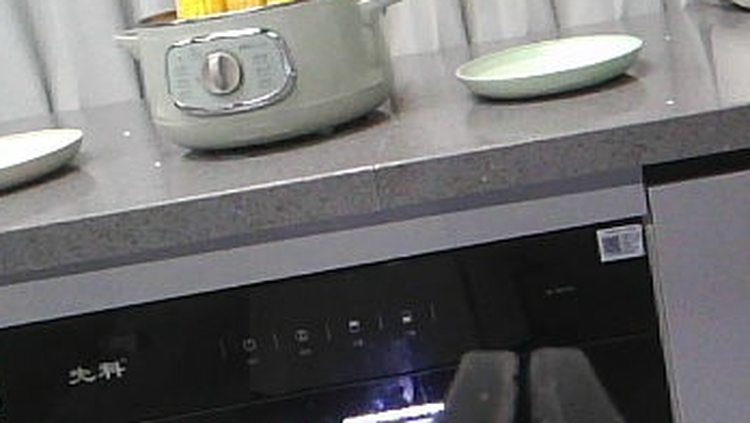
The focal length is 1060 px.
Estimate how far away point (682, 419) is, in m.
0.99
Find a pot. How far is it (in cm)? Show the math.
Location: (289, 67)
Edge pixels: (145, 90), (385, 47)
Apparent size = √((385 - 145)² + (90 - 47)²) = 244 px
True size ≈ 23.6 cm
Distance = focal length · true size / apparent size = 1060 · 23.6 / 244 = 102.5 cm
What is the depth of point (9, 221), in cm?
94.1
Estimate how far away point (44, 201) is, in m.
0.98
